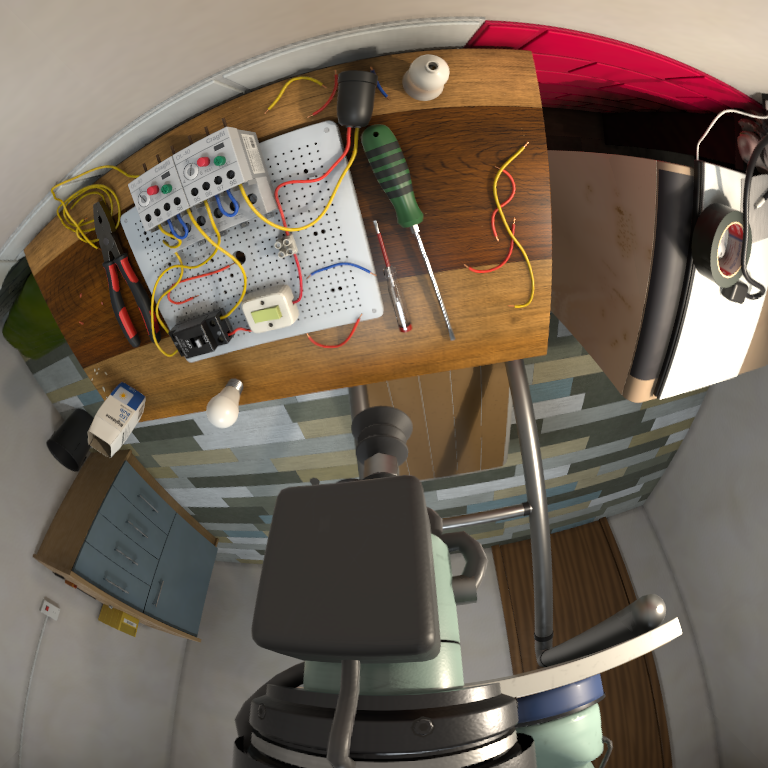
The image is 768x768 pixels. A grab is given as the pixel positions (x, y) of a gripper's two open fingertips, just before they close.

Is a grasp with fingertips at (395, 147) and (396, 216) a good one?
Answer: No

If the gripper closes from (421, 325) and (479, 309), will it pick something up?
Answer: No

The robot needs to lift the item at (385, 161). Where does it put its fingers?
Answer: [[379, 212], [428, 191]]

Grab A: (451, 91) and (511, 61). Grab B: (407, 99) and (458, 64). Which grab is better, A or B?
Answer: B

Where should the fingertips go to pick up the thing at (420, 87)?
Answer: [[399, 64], [454, 89]]

